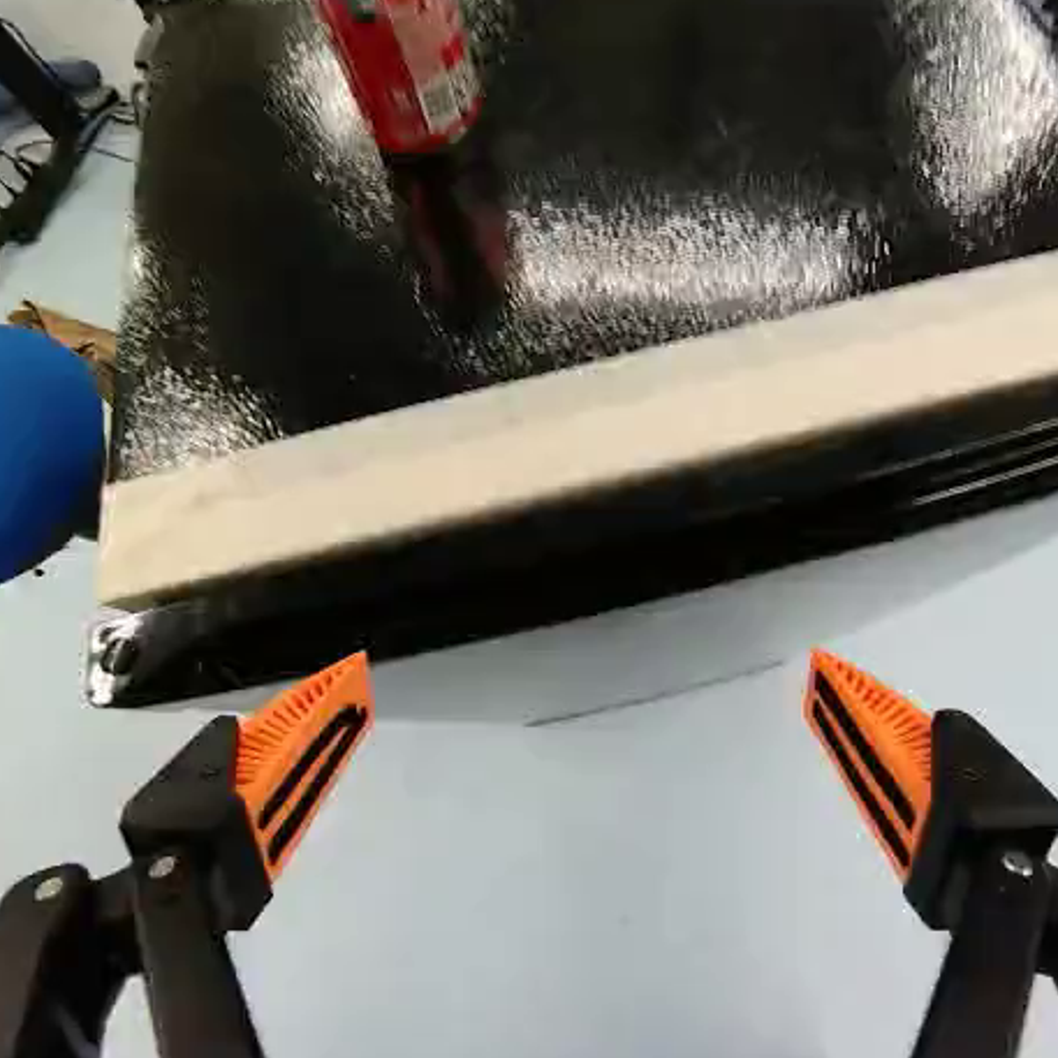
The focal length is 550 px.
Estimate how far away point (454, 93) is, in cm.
24.9
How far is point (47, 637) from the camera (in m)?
1.07
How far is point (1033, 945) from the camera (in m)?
0.09
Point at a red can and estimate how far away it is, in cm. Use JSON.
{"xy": [392, 15], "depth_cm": 21.2}
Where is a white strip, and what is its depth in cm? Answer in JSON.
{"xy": [732, 394], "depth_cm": 21.0}
